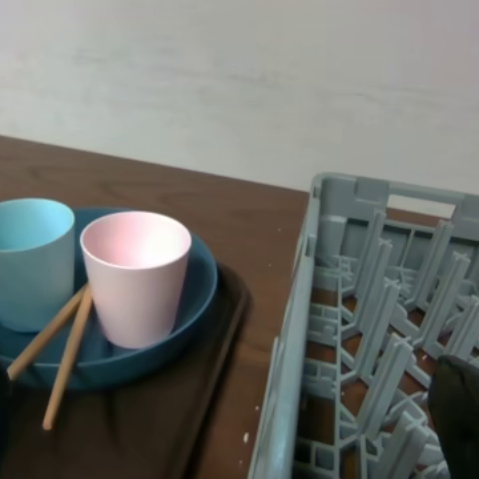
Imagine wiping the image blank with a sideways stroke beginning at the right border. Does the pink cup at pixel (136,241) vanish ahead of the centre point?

No.

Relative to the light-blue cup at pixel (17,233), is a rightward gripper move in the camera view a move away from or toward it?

Away from.

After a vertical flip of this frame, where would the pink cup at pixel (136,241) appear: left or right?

Left.

